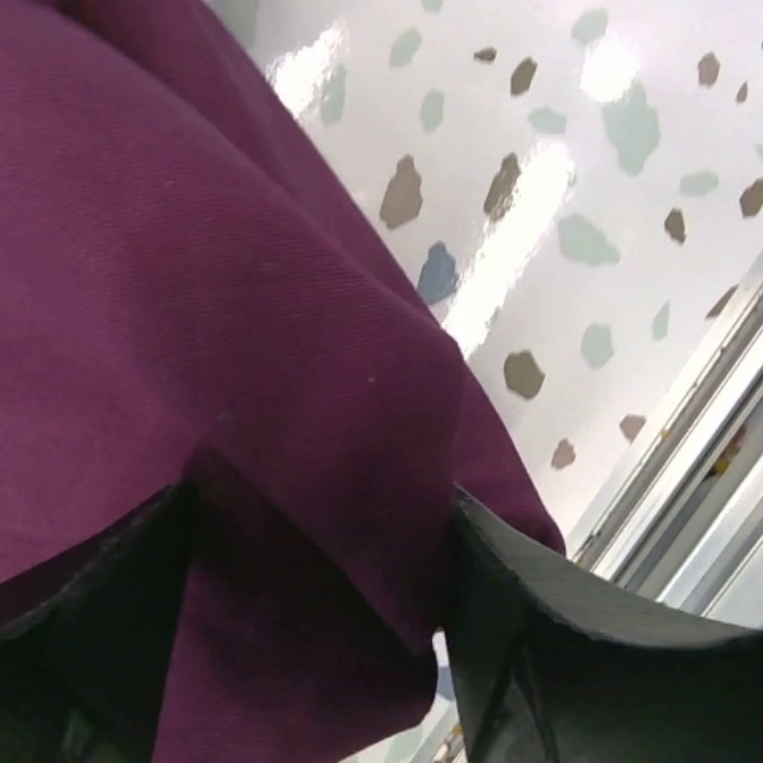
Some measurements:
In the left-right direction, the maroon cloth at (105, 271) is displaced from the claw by 3 cm to the left.
